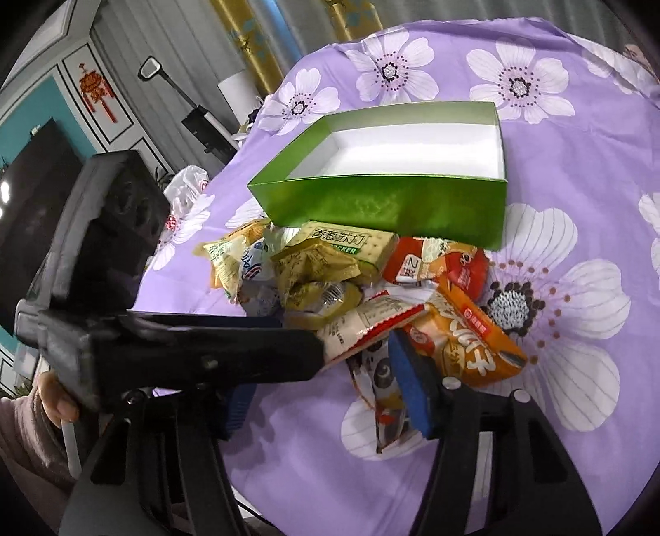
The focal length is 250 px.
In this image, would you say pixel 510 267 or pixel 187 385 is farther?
pixel 510 267

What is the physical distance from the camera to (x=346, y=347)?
118mm

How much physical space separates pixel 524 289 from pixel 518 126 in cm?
33.1

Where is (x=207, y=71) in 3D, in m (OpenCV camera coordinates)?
(-0.739, -1.176, 1.017)

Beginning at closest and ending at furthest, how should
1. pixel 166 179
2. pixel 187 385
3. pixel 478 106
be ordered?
1. pixel 187 385
2. pixel 478 106
3. pixel 166 179

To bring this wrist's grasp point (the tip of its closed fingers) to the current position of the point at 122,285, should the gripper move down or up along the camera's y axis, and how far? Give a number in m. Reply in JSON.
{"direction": "up", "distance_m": 0.028}

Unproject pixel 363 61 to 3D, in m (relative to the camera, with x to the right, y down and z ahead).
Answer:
(0.075, -0.488, 0.441)

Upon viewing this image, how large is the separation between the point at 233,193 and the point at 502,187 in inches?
17.57

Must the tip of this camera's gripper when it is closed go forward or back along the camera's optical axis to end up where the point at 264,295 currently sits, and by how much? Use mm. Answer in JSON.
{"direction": "forward", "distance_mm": 83}

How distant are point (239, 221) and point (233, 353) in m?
0.35

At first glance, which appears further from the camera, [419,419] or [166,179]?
[166,179]

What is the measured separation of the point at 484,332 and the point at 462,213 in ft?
0.34

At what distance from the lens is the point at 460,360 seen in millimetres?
101

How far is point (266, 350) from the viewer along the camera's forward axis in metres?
0.07

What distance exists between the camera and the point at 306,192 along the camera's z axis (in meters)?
0.24

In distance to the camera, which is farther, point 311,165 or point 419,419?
point 311,165

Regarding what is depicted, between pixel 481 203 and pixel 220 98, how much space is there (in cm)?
162.3

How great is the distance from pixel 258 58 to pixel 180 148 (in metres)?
1.23

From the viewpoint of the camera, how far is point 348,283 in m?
0.20

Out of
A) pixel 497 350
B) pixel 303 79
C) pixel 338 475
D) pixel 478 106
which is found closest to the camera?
pixel 497 350

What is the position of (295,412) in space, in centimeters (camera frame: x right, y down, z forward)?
(-2.7, 10.4, 16.2)

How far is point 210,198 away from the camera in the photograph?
1.583ft

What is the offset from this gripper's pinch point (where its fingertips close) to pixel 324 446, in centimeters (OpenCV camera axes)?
(-0.6, 8.2, 1.0)

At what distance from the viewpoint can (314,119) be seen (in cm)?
58.6

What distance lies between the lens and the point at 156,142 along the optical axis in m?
1.72

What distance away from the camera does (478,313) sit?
116mm

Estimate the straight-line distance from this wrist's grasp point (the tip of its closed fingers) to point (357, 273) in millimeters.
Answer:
66
